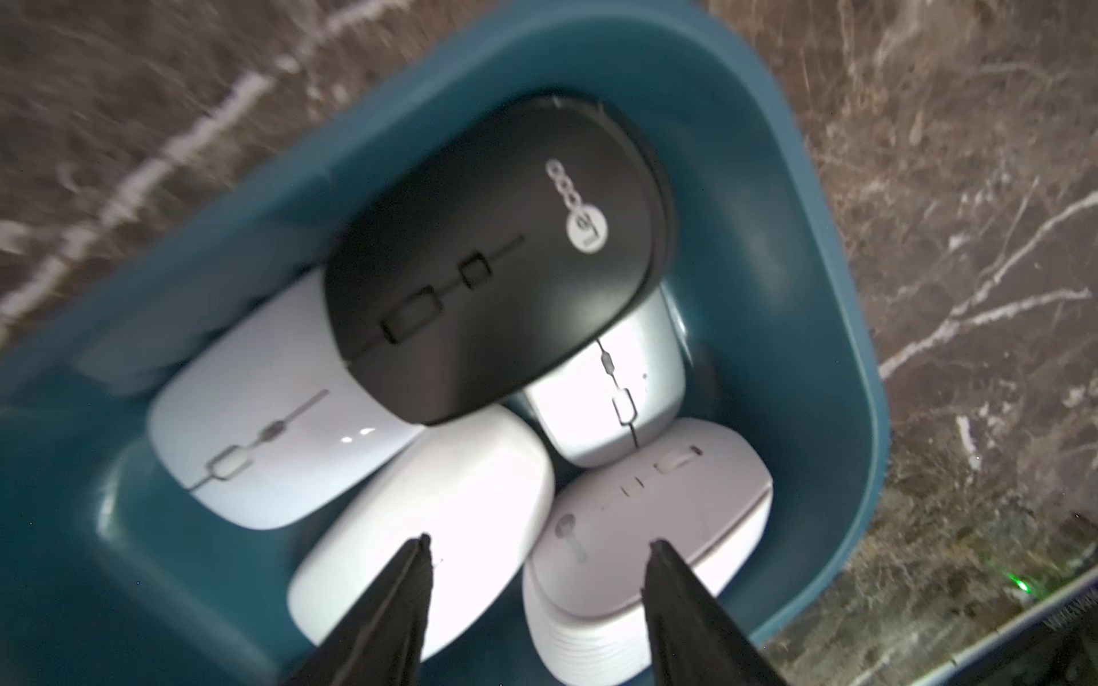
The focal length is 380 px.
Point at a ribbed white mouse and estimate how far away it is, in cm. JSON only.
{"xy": [684, 493], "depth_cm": 12.7}
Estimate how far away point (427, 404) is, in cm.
10.1
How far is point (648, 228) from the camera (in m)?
0.09
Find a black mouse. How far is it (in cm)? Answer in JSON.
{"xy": [498, 268], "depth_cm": 9.1}
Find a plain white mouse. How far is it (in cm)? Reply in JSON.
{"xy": [450, 505], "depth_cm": 12.4}
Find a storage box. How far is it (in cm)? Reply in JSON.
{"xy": [771, 250], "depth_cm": 10.1}
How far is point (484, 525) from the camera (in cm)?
12.7
